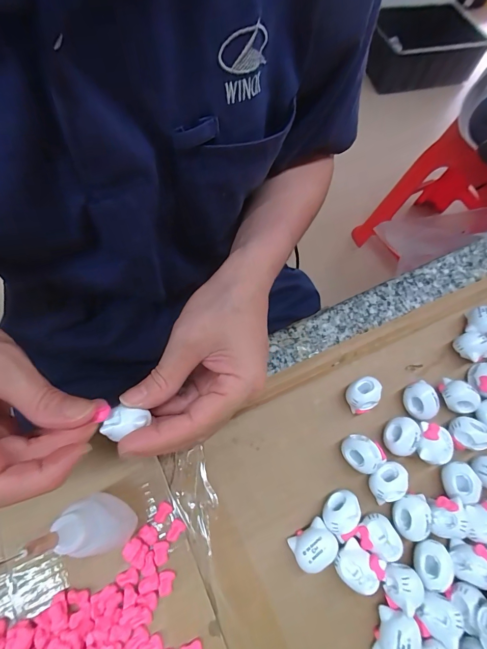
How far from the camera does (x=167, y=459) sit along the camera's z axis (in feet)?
0.743

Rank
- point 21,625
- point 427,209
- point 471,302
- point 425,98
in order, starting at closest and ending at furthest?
point 21,625, point 471,302, point 427,209, point 425,98

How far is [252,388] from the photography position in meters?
0.192

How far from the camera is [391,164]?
1.758m

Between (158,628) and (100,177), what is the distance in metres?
0.253

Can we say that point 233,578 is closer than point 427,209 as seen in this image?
Yes

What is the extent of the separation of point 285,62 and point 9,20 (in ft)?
0.480

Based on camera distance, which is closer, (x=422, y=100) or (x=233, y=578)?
(x=233, y=578)

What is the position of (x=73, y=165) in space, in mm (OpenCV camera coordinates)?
(-90, -84, 177)

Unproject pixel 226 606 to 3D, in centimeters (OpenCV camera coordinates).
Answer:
(-1.0, 16.5, 19.7)

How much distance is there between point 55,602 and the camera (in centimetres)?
18.6

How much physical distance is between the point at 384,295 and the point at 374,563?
7.85 inches

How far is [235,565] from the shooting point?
20.7cm

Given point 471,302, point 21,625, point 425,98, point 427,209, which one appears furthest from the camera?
point 425,98

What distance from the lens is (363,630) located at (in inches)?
7.73

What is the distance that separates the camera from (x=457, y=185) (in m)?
1.101

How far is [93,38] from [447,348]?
0.300 meters

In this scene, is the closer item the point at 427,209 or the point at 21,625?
the point at 21,625

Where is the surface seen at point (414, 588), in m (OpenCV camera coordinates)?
(0.095, 0.146, 0.187)

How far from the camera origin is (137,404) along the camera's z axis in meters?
0.192

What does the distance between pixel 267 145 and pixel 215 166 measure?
0.039 meters

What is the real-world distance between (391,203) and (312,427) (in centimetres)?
96.6

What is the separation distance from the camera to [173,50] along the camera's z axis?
0.537ft
